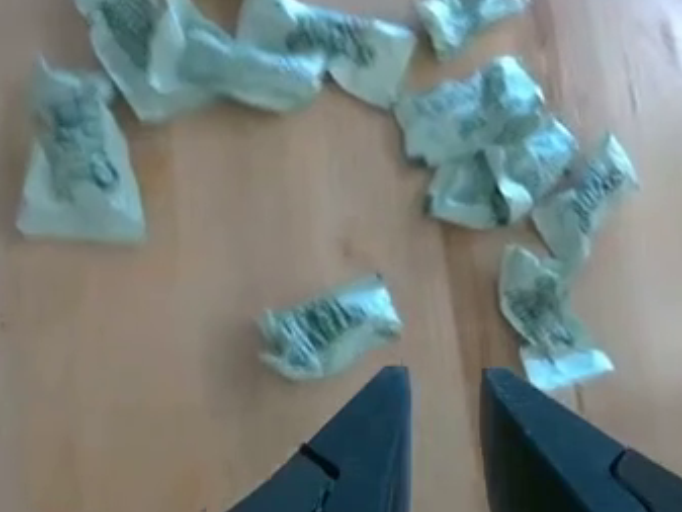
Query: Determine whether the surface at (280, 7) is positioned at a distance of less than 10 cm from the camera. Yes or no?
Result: No.
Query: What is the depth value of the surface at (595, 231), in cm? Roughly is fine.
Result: Roughly 25 cm.
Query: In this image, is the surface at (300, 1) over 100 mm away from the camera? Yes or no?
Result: Yes.
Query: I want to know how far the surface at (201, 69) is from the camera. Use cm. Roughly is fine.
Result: Approximately 21 cm.
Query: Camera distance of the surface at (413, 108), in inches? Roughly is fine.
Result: 9 in or so.
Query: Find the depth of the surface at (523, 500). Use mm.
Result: The depth is 82 mm.
